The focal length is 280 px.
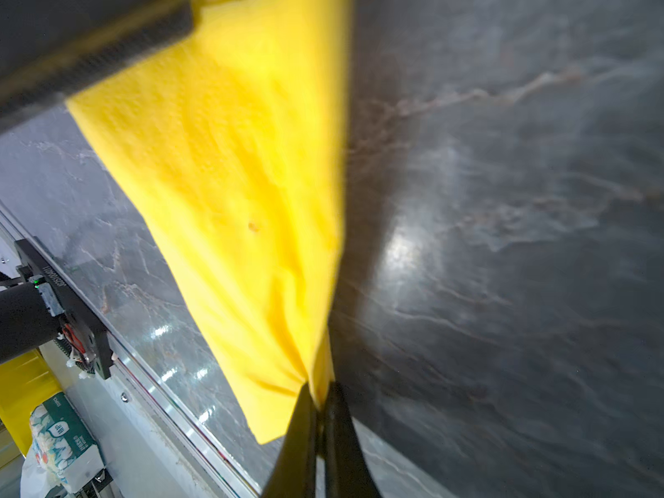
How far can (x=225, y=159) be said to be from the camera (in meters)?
0.07

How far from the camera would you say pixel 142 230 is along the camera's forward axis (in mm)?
140

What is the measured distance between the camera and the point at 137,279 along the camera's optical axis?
16.4cm

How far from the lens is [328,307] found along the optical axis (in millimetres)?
84

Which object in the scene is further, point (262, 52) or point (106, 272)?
point (106, 272)

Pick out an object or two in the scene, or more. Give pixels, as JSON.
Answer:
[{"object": "napkin", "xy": [239, 194]}]

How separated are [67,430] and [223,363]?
0.62 m

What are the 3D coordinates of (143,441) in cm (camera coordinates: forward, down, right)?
(28.8, 18.9, -19.9)

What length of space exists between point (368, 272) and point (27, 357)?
0.82 metres

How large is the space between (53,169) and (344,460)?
0.25m

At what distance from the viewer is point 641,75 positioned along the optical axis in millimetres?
41

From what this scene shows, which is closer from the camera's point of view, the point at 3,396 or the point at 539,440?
the point at 539,440

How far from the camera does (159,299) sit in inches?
6.17

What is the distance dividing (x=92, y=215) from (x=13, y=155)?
15.4cm

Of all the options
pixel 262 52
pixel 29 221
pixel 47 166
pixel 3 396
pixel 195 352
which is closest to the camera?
pixel 262 52

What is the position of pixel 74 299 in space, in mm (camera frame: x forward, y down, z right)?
(262, 46, -254)

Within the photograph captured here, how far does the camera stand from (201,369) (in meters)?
0.16

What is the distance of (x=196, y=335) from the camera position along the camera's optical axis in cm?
14.5
